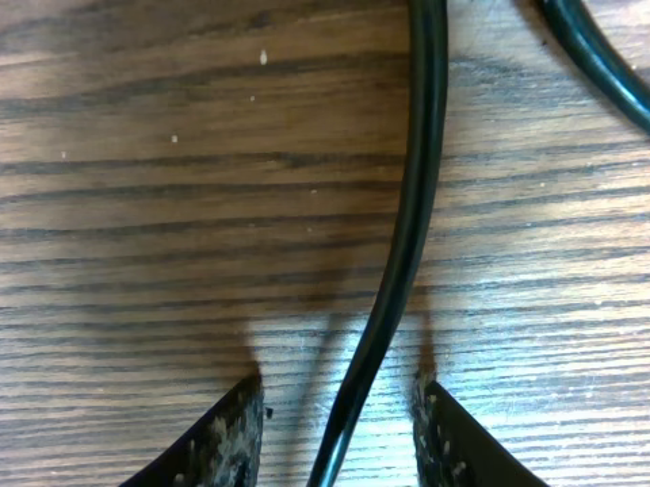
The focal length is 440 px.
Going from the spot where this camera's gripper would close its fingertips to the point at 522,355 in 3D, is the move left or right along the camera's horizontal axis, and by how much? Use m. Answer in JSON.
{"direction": "right", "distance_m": 0.037}

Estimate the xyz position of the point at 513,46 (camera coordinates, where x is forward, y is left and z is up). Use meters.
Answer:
(0.062, -0.027, 0.028)

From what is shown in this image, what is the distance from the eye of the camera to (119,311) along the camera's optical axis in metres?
0.087

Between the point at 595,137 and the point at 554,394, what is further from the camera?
the point at 554,394

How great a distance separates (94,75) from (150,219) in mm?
24

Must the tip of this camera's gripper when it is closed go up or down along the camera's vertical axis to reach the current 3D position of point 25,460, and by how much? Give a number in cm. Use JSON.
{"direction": "down", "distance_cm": 1.9}

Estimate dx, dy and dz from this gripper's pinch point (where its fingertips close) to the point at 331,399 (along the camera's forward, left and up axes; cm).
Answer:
(0.0, 0.2, 0.0)

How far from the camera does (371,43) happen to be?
63 mm

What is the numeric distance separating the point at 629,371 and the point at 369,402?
5.4cm

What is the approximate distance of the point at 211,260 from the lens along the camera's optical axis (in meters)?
0.081

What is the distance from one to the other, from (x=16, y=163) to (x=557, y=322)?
0.100 m

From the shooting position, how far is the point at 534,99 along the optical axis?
65mm

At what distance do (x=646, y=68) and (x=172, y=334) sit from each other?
93mm

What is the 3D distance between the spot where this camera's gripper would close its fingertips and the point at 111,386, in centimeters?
4.9

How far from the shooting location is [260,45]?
64mm

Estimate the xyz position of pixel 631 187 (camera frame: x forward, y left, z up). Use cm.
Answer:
(7.0, -5.1, 0.9)

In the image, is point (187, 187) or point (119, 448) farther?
point (119, 448)

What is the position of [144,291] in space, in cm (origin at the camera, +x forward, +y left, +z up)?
(8.4, 3.4, -0.9)

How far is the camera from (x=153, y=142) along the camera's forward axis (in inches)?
2.80

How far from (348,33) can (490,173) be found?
31 mm

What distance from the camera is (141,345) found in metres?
0.091

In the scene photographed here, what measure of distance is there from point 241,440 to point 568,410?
0.229 feet

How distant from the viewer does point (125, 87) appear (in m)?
0.067

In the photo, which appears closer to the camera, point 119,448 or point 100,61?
point 100,61

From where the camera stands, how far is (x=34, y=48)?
6.5 centimetres
